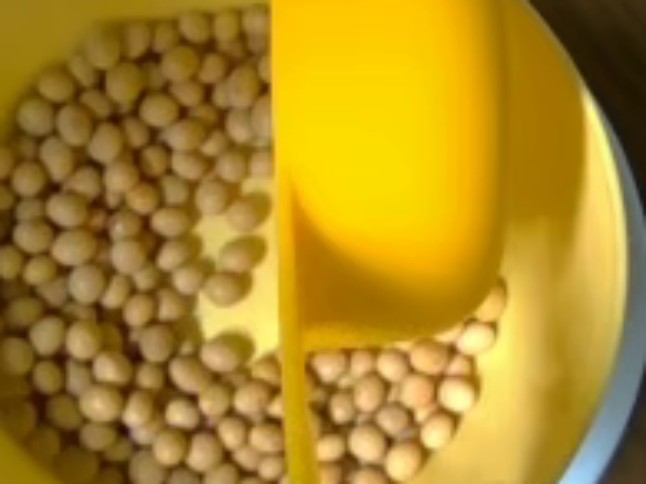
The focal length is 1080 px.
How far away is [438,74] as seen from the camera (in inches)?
4.15

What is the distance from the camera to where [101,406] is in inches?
7.36

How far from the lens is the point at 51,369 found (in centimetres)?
18.7

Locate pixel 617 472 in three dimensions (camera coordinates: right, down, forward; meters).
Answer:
(0.067, 0.053, 0.246)

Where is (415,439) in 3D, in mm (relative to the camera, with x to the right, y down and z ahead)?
(17, 36, 196)

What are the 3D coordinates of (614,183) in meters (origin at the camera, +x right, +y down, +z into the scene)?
(0.044, -0.009, 0.166)

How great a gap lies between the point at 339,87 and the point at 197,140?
0.098 metres

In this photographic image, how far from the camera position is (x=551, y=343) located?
7.14 inches

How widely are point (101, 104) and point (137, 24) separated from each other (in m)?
0.016

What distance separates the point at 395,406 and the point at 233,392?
3.0 cm

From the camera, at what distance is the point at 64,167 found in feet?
0.627

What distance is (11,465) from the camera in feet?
0.586

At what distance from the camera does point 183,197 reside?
199 mm

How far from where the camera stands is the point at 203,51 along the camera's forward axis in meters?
0.199

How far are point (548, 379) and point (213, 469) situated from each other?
0.201ft

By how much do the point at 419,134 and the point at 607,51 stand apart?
168mm

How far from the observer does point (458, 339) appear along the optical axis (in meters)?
0.198

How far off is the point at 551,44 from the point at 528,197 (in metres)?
0.027
